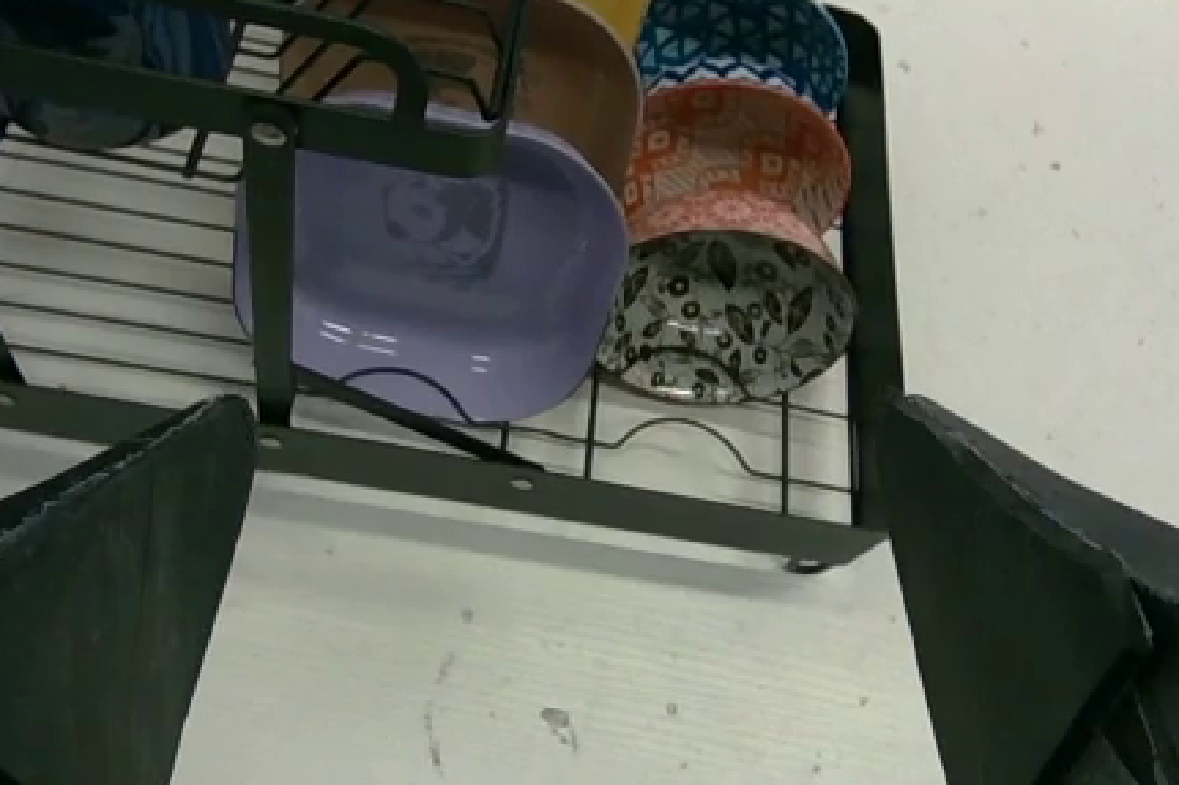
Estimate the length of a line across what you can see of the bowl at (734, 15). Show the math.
Actual span ≈ 9.3 cm
Edge pixels: (646, 14), (843, 44)
Apparent span = sqrt((843 - 646)^2 + (44 - 14)^2) = 199 px
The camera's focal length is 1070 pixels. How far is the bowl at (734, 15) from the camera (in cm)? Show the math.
Distance = focal length * actual span / apparent span = 1070 * 9.3 / 199 = 50.0 cm
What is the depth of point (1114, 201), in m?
0.64
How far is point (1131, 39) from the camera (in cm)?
71.1
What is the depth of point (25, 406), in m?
0.40
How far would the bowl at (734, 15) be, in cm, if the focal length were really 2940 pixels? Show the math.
Distance = focal length * actual span / apparent span = 2940 * 9.3 / 199 = 137.4 cm
